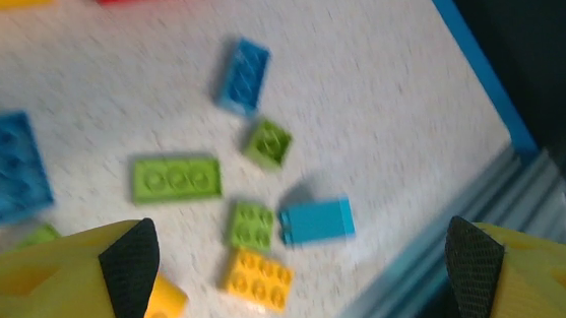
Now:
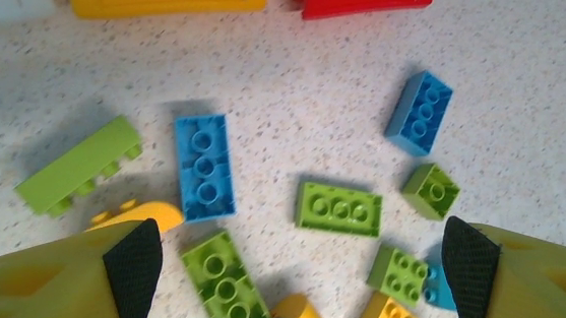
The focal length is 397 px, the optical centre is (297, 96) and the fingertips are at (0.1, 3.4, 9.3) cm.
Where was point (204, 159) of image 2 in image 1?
[9, 159]
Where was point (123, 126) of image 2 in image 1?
out of view
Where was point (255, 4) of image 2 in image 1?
out of view
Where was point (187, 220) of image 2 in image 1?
out of view
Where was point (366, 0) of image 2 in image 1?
out of view
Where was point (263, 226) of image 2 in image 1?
[98, 212]
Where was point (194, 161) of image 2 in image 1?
out of view
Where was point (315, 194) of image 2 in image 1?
[150, 171]
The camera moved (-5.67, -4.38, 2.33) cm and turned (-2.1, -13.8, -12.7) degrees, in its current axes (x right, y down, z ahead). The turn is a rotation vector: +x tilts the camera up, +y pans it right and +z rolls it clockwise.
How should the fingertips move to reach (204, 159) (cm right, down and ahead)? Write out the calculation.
Match in image 1: (9, 159)
Lens distortion: small
Corrected for the turn = (9, 159) rotated by (2.1, 13.8, 12.7) degrees = (131, 91)
Shift in x = 131 − 204 = -73 px
Pixels from centre = 131 − 297 = -166 px
Depth = (focal length × move right − pixels from centre × move ahead) ÷ shift = (397 × (-5.67) − (-166) × 2.33) ÷ (-73) = (-2250.99 − (-386.78)) ÷ (-73) = -1864.21 ÷ (-73) = 25.5 cm
Right of the camera = (x − centre x) × depth ÷ focal length = (204 − 297) × 25.5 ÷ 397 = -6.0 cm
Down from the camera = (y − centre y) × depth ÷ focal length = (159 − 96) × 25.5 ÷ 397 = 4.0 cm
Offset = (right, down, depth) − fingertips = (-6.0, 4.0, 25.5) − (0.1, 3.4, 9.3) = (-6.1, 0.6, 16.2) cm
If I closed now, would that point be between the fingertips? no
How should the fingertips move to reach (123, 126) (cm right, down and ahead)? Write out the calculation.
Match in image 1: out of view, so can't triangulate
Depth ≈ 22.4 cm
Right of the camera = (x − centre x) × depth ÷ focal length = (123 − 297) × 22.4 ÷ 397 = -9.8 cm
Down from the camera = (y − centre y) × depth ÷ focal length = (126 − 96) × 22.4 ÷ 397 = 1.7 cm
Offset = (right, down, depth) − fingertips = (-9.8, 1.7, 22.4) − (0.1, 3.4, 9.3) = (-9.9, -1.7, 13.1) cm
If I closed now, would that point be between the fingertips? no
